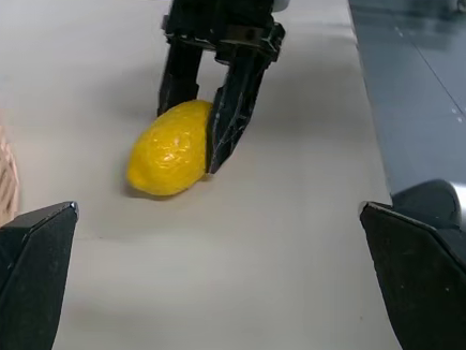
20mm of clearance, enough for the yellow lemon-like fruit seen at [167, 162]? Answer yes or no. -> No
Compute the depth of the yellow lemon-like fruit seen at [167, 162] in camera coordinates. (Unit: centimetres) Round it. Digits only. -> 24
